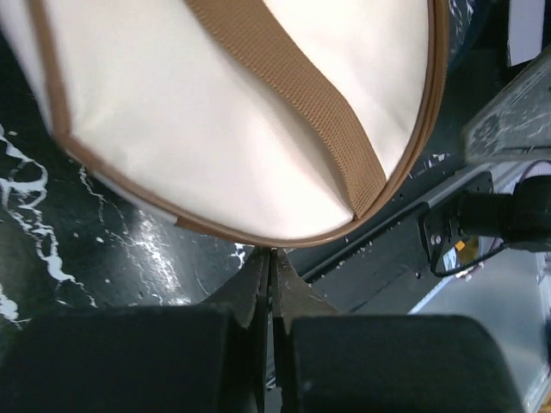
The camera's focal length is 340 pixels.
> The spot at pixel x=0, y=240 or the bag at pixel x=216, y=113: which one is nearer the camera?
From the camera's viewpoint, the closer of the spot at pixel x=0, y=240 and the bag at pixel x=216, y=113 is the bag at pixel x=216, y=113.
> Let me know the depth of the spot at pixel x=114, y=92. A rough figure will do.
The estimated depth of the spot at pixel x=114, y=92 from the camera is 11 centimeters.
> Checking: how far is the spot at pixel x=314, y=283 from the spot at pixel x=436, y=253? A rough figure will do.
The actual distance between the spot at pixel x=314, y=283 and the spot at pixel x=436, y=253 is close to 21 centimeters.
